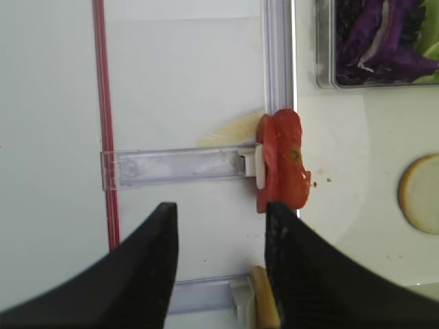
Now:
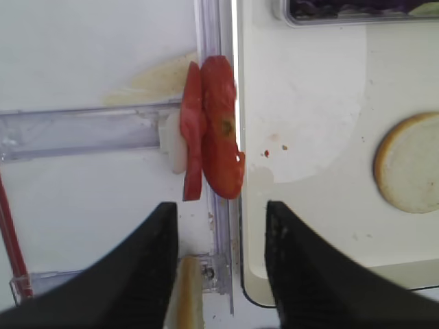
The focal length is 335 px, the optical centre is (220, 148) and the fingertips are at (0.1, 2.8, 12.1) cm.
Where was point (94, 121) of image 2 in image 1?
[189, 158]
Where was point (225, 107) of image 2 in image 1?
[295, 141]
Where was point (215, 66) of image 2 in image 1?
[285, 114]
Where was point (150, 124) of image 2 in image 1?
[229, 161]
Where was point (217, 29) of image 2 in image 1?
[283, 92]
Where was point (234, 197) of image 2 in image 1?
[302, 205]
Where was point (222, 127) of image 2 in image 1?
[292, 155]
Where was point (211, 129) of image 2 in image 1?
[281, 159]
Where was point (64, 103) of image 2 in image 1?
[170, 144]
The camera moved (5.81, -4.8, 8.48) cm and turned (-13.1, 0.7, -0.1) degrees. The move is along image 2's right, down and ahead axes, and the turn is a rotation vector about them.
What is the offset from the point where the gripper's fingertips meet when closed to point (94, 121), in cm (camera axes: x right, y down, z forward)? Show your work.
In image 1: (189, 158)
Lens distortion: small
Without the rotation = (189, 158) rotated by (13.1, -0.7, 0.1) degrees = (184, 80)
Parallax in x = 184 − 94 = 90 px
Pixels from centre = 184 − 220 = -36 px
Depth = (focal length × move right − pixels from centre × move ahead) / parallax = (335 × 5.81 − (-36) × 8.48) / 90 = (1946.35 − (-305.28)) / 90 = 2251.63 / 90 = 25.0 cm
Right of the camera = (x − centre x) × depth / focal length = (94 − 220) × 25.0 / 335 = -9.4 cm
Down from the camera = (y − centre y) × depth / focal length = (121 − 148) × 25.0 / 335 = -2.0 cm
From the fingertips = (right, down, depth) − fingertips = (-9.4, -2.0, 25.0) − (0.1, 2.8, 12.1) = (-9.5, -4.8, 12.9) cm
Between the fingers? no
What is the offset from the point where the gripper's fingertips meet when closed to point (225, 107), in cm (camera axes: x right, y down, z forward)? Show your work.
In image 1: (295, 141)
Lens distortion: small
Without the rotation = (295, 141) rotated by (13.1, -0.7, 0.1) degrees = (293, 63)
Parallax in x = 293 − 225 = 68 px
Pixels from centre = 293 − 220 = 73 px
Depth = (focal length × move right − pixels from centre × move ahead) / parallax = (335 × 5.81 − 73 × 8.48) / 68 = (1946.35 − 619.04) / 68 = 1327.31 / 68 = 19.5 cm
Right of the camera = (x − centre x) × depth / focal length = (225 − 220) × 19.5 / 335 = 0.3 cm
Down from the camera = (y − centre y) × depth / focal length = (107 − 148) × 19.5 / 335 = -2.4 cm
From the fingertips = (right, down, depth) − fingertips = (0.3, -2.4, 19.5) − (0.1, 2.8, 12.1) = (0.2, -5.2, 7.4) cm
Between the fingers? no
